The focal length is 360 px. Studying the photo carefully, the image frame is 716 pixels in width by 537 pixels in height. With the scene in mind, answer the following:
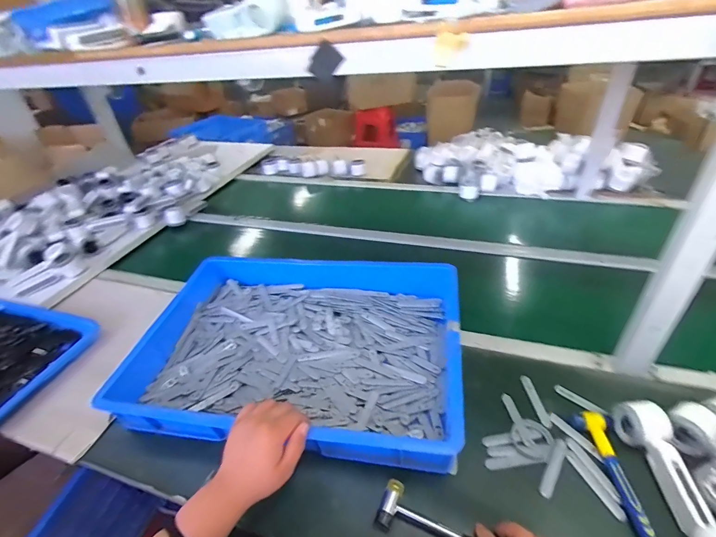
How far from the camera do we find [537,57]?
0.47 meters

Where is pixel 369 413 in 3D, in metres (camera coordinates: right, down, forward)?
(0.020, 0.247, 0.616)

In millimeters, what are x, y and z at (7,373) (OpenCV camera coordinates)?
(-736, 221, 760)

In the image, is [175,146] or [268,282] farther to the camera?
[175,146]

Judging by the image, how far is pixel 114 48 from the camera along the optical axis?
783 millimetres

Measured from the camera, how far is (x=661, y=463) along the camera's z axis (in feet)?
1.66

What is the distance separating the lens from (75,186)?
1.19 m

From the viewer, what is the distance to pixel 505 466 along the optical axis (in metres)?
0.55

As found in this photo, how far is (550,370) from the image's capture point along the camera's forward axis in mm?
665

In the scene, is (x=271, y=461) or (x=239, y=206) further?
(x=239, y=206)

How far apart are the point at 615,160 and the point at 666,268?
0.85 meters

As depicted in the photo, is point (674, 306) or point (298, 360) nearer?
point (674, 306)

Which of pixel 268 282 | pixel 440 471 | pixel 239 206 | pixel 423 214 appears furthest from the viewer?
pixel 239 206

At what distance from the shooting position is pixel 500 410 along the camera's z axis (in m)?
0.62

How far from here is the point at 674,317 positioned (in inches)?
21.60

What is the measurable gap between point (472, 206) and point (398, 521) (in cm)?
102.7

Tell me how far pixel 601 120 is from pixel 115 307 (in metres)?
1.49

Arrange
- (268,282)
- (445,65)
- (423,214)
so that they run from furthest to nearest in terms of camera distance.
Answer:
(423,214) → (268,282) → (445,65)

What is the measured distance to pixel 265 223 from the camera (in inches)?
47.97

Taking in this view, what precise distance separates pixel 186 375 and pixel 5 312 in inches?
23.17

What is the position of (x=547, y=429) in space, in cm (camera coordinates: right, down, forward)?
(30.5, 26.0, 58.4)

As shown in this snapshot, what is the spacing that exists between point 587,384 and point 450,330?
0.25 metres

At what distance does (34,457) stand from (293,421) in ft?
2.73
